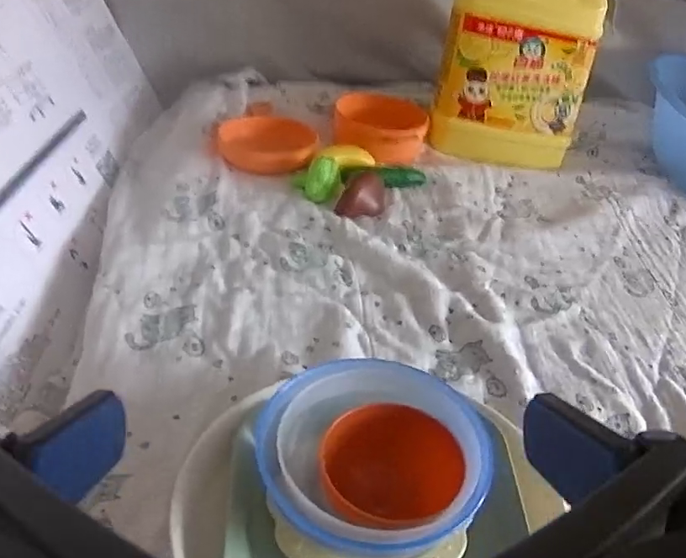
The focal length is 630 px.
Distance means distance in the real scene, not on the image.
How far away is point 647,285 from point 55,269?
474mm

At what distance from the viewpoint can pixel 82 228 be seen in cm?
47.6

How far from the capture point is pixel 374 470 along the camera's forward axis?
0.912ft

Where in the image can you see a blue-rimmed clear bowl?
(294, 403)

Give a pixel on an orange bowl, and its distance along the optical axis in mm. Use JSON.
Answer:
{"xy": [390, 475], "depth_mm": 278}

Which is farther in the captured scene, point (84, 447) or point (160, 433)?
point (160, 433)

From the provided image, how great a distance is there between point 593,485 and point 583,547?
44 mm

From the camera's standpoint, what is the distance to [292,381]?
0.290m

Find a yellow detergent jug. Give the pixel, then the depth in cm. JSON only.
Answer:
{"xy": [522, 83], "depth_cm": 56.4}

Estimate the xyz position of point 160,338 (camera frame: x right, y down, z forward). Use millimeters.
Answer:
(-114, 38, 379)

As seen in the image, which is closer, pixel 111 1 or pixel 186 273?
pixel 186 273

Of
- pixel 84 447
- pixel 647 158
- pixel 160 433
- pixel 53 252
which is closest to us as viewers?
pixel 84 447

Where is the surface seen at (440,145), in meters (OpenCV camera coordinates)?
(0.099, -0.135, 0.619)

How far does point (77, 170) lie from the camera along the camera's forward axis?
501mm

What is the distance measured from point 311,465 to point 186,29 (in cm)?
61.0

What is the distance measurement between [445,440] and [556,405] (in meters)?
0.155

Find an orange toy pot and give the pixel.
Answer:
[381, 124]

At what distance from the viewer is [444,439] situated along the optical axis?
283mm

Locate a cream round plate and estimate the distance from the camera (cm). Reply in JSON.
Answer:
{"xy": [194, 491], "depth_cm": 27.9}

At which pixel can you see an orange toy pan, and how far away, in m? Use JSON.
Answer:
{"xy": [265, 143], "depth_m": 0.575}

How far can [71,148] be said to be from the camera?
0.500m

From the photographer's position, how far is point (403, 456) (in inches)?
11.16

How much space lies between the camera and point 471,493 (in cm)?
25.7
